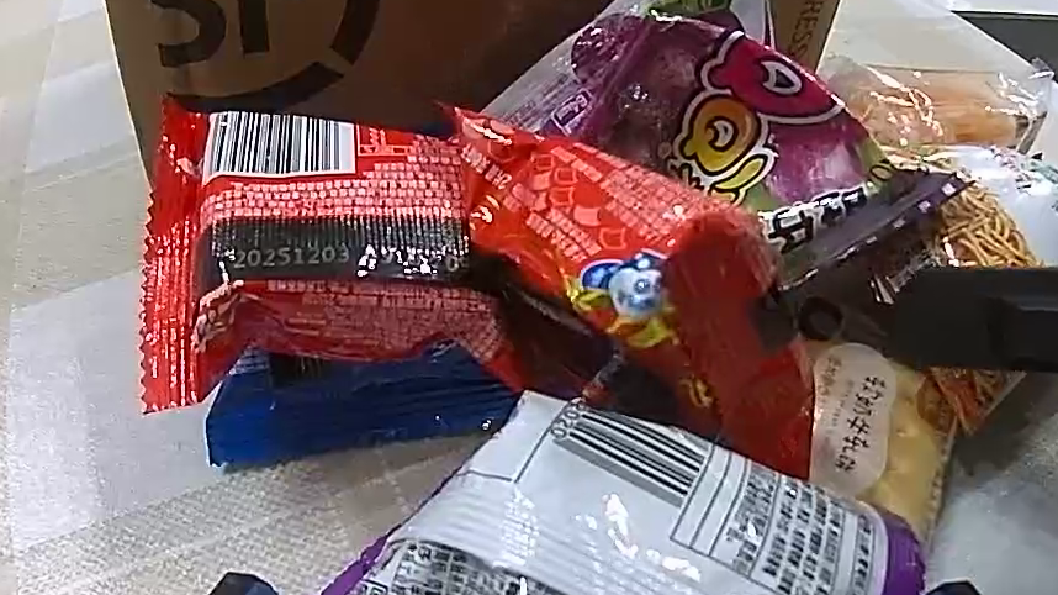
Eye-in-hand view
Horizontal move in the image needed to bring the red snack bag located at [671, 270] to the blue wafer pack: left.
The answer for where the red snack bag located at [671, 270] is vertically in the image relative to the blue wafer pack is up.
